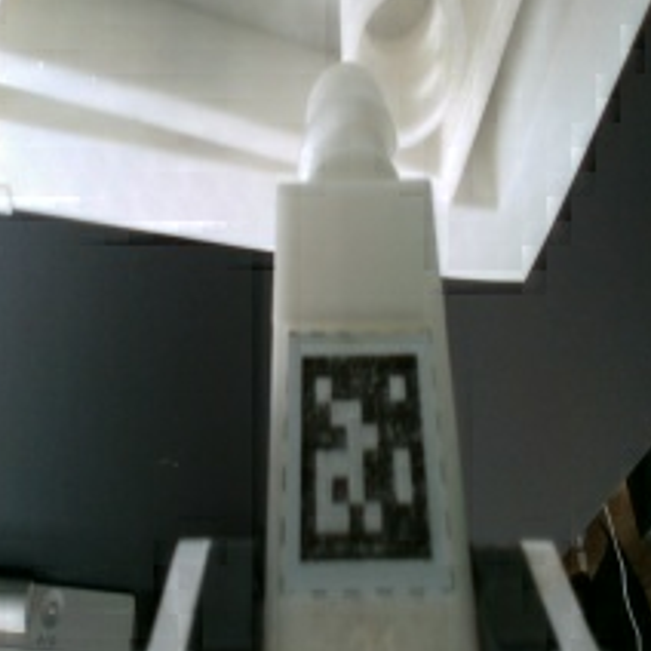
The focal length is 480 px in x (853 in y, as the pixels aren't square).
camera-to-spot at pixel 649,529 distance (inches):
37.5
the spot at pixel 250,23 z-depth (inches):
6.1
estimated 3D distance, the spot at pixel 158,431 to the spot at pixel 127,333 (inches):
2.0
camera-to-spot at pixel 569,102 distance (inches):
5.5
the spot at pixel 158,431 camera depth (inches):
10.6
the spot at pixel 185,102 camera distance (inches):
5.6
